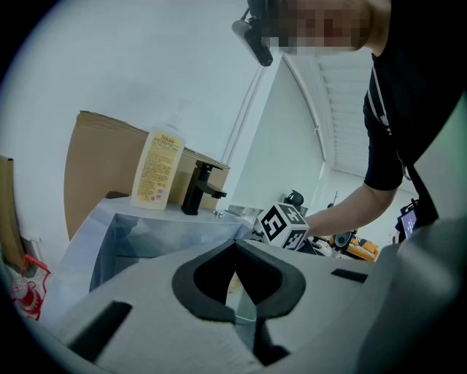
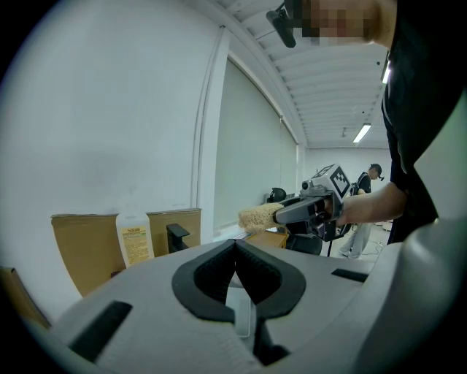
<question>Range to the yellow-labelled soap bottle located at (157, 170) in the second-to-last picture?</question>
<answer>0.237 m</answer>
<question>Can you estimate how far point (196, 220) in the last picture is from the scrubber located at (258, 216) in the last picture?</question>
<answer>0.393 m</answer>
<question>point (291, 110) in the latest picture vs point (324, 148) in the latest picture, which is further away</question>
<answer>point (324, 148) in the latest picture</answer>
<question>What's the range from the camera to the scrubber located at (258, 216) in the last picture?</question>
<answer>0.188 m</answer>
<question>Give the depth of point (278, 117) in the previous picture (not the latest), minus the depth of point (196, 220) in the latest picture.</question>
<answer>0.480 m</answer>
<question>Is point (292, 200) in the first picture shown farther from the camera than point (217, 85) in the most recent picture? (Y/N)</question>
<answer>Y</answer>
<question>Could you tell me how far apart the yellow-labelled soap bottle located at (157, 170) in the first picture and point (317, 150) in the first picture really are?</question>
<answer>2.934 m</answer>
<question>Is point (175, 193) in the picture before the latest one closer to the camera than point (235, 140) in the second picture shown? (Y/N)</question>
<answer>Y</answer>
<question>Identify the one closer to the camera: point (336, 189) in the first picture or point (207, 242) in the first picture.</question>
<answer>point (207, 242) in the first picture</answer>
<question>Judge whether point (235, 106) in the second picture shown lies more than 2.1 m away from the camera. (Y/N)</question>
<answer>N</answer>
